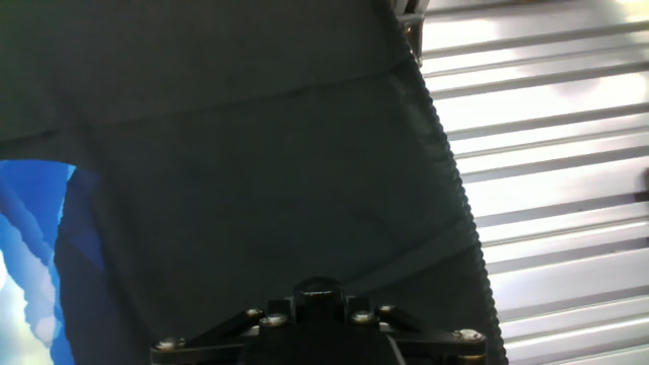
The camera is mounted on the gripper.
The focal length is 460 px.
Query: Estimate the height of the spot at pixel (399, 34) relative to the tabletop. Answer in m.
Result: 0.022
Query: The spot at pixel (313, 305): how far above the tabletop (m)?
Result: 0.246
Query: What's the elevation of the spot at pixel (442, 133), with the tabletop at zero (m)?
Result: 0.000
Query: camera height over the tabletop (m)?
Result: 0.395
